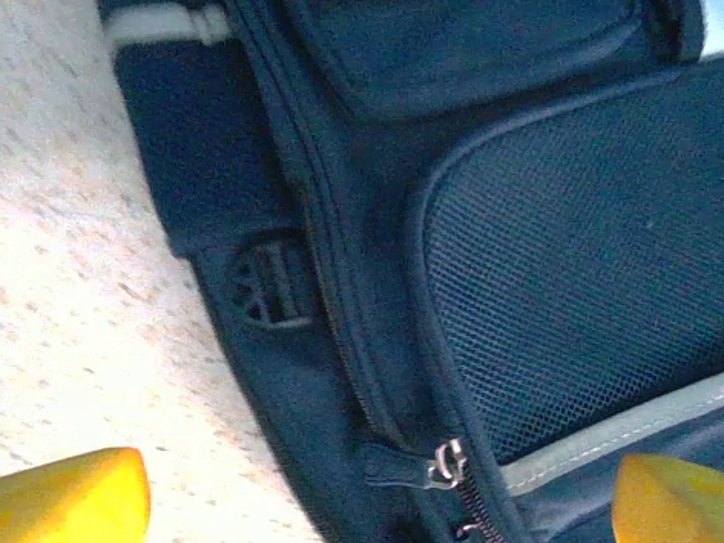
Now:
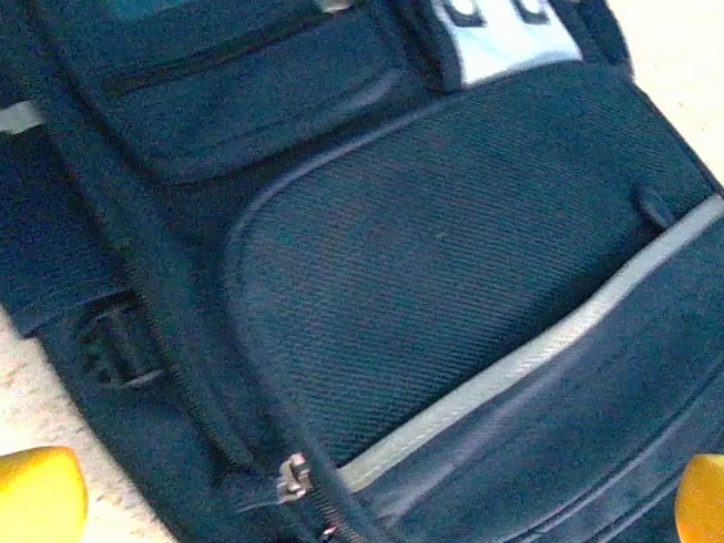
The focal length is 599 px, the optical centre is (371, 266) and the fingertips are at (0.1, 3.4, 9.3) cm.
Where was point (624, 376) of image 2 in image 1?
out of view
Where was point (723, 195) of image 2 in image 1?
out of view
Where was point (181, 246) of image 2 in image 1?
[360, 188]
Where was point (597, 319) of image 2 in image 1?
out of view
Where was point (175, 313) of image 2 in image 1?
[341, 260]
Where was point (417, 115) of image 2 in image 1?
[646, 83]
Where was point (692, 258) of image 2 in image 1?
out of view
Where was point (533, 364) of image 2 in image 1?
out of view
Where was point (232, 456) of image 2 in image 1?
[375, 424]
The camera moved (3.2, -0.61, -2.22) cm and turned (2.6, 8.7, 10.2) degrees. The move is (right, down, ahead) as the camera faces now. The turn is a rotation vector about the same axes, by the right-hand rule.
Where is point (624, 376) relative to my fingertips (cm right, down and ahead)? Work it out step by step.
In image 1: out of view, so can't triangulate
Depth by eye ≈ 24.6 cm
Right of the camera = (x - centre x) × depth / focal length = (624 - 371) × 24.6 / 599 = 10.4 cm
Down from the camera = (y - centre y) × depth / focal length = (376 - 266) × 24.6 / 599 = 4.5 cm
Offset = (right, down, depth) - fingertips = (10.4, 4.5, 24.6) - (0.1, 3.4, 9.3) = (10.3, 1.1, 15.3) cm
Between the fingers? no
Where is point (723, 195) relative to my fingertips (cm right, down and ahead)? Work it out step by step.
In image 1: out of view, so can't triangulate
Depth by eye ≈ 28.9 cm
Right of the camera ≈ 17.2 cm
Down from the camera ≈ -3.4 cm
Offset = (right, down, depth) - fingertips = (17.2, -3.4, 28.9) - (0.1, 3.4, 9.3) = (17.1, -6.8, 19.6) cm
Between the fingers? no
